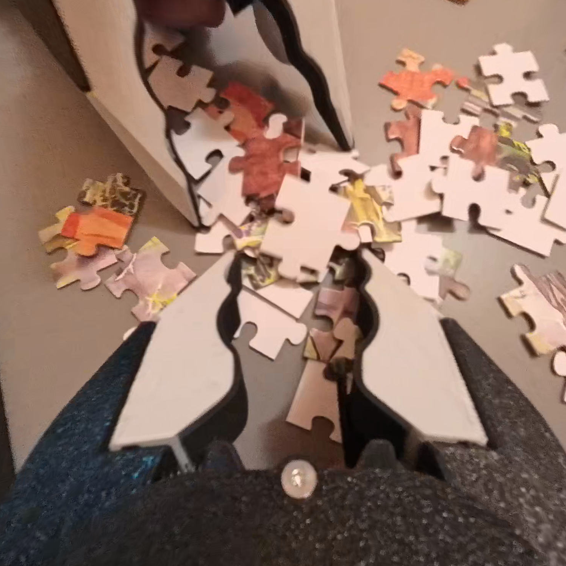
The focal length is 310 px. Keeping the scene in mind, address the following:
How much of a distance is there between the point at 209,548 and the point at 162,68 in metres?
0.226

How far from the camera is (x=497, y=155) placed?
155 millimetres

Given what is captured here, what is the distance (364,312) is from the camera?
0.334ft

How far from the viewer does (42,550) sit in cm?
5.0

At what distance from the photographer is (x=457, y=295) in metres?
0.143

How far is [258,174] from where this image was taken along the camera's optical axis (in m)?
0.165

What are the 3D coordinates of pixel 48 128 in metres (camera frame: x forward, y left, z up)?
(0.182, 0.130, 0.087)

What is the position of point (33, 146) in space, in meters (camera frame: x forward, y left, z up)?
(0.180, 0.136, 0.075)

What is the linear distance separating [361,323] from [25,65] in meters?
0.245

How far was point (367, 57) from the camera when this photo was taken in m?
0.180

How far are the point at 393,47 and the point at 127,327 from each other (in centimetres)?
21.8

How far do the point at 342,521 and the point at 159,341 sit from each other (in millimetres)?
62

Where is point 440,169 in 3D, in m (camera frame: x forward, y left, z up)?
(0.159, -0.085, 0.061)

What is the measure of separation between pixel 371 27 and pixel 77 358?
246mm

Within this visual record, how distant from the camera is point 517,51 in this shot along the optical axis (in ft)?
0.569

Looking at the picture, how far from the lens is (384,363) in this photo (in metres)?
0.076

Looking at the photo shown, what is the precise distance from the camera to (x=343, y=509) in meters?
0.047
